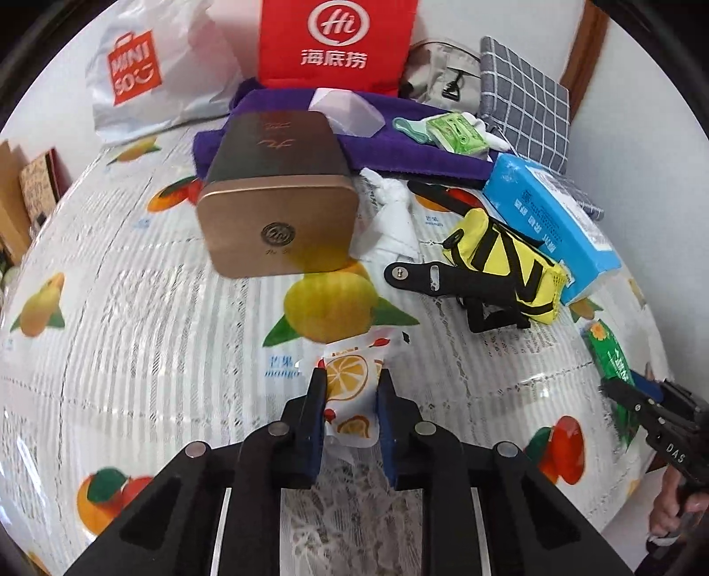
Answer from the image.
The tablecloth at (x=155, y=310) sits 0.132 metres from the camera.
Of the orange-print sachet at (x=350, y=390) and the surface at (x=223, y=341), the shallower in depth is the orange-print sachet at (x=350, y=390).
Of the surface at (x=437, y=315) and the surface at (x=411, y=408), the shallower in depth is the surface at (x=411, y=408).
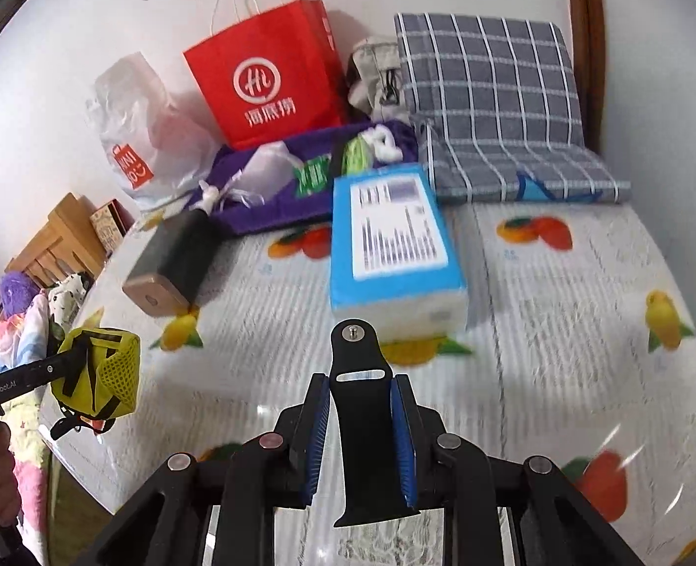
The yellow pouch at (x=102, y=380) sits 0.154 metres from the camera.
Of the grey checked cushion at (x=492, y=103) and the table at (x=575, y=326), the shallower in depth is the table.
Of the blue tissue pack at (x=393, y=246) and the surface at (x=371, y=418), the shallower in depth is the surface at (x=371, y=418).
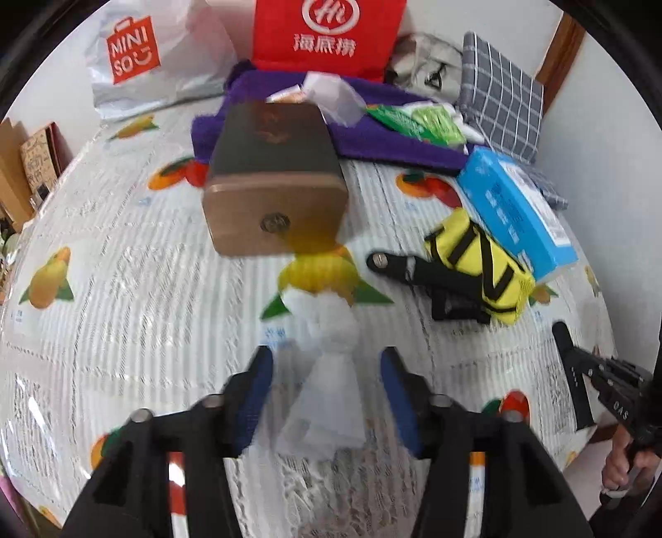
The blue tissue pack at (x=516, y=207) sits 0.189 metres from the camera.
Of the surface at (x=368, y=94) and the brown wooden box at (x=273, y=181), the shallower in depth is the brown wooden box at (x=273, y=181).
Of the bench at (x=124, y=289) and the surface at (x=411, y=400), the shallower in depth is the surface at (x=411, y=400).
